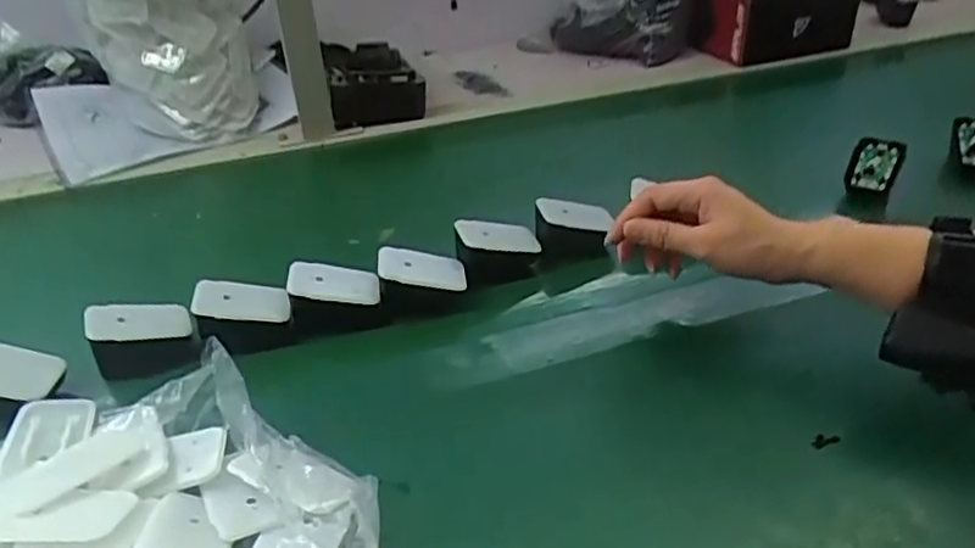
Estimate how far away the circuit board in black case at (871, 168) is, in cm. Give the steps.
Opposite edges: (849, 160), (900, 169)
Real span ≈ 4.8 cm
Span in the image = √((900 - 849)² + (169 - 160)²) = 52 px
Focal length ≈ 730 px
Distance = focal length × real span / span in the image = 730 × 4.8 / 52 = 67.4 cm
